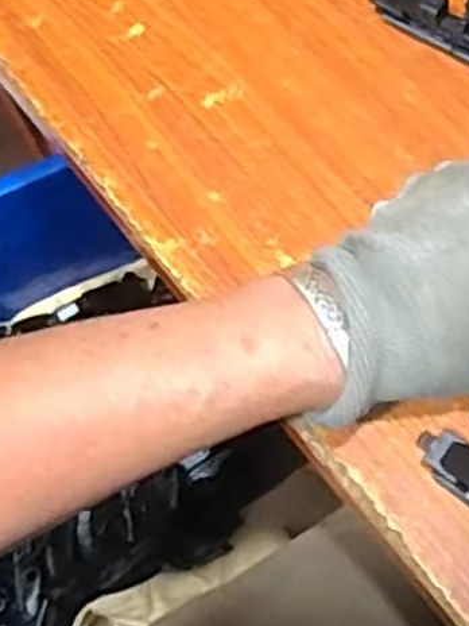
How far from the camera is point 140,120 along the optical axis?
406 mm

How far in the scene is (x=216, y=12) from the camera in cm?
42.5

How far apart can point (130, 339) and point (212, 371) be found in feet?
0.11

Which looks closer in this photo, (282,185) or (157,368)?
(157,368)

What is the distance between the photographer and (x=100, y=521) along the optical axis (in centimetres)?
77.5

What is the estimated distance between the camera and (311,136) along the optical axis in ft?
1.31

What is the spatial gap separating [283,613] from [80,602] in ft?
1.28

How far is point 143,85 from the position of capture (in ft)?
1.35

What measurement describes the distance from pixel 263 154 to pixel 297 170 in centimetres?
1.8

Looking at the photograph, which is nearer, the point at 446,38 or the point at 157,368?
the point at 157,368

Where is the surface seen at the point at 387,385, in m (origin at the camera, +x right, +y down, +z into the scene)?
(0.054, 0.025, 0.304)

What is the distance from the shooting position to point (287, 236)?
0.38 m

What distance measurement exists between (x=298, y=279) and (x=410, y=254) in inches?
1.63

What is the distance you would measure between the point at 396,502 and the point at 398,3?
0.24m

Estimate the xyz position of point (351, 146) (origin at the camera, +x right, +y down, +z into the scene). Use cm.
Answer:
(5.4, -7.7, 39.4)

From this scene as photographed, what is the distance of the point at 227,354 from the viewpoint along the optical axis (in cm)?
30.1

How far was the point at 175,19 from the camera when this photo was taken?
426 mm

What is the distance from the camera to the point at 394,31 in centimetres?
41.5

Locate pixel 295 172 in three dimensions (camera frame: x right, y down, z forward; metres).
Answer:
(0.028, -0.064, 0.392)

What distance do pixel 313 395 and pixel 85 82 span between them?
20.3 centimetres
